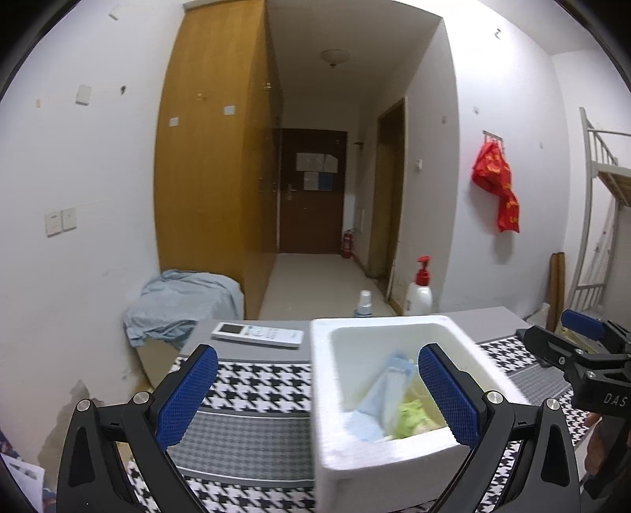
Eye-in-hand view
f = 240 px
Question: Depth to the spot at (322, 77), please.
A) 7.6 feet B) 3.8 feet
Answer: A)

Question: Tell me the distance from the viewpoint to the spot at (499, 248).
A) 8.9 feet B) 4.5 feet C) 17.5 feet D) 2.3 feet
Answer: B)

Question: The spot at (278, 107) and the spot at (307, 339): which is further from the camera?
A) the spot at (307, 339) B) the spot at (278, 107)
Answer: B)

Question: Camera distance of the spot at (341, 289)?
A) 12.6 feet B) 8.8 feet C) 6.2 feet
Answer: B)

